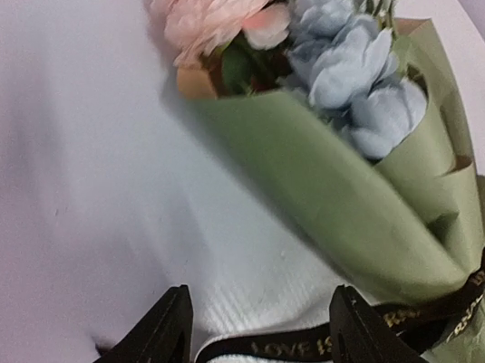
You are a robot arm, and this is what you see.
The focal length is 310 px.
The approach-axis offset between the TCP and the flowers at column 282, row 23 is 11.4 cm.
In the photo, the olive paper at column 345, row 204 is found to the right of the gripper.
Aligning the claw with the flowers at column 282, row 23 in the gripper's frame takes 0.9 cm to the right and 7.8 cm up.
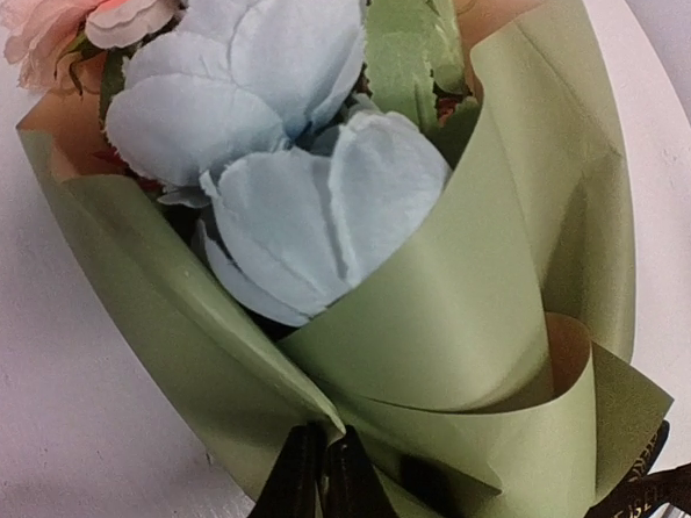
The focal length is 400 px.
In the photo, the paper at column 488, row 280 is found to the right of the gripper.
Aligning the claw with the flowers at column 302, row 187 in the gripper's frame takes 0.4 cm to the left and 6.9 cm up.
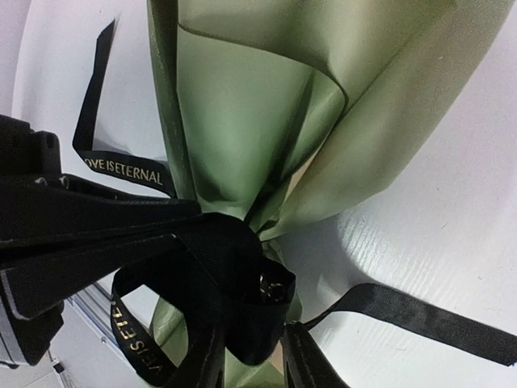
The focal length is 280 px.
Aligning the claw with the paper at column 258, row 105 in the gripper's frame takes 0.0 cm to the left and 7.4 cm up.
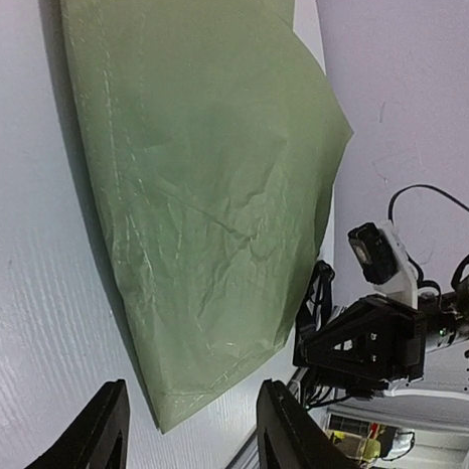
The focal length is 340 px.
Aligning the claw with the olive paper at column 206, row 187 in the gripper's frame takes 0.5 cm to the right and 1.6 cm up.
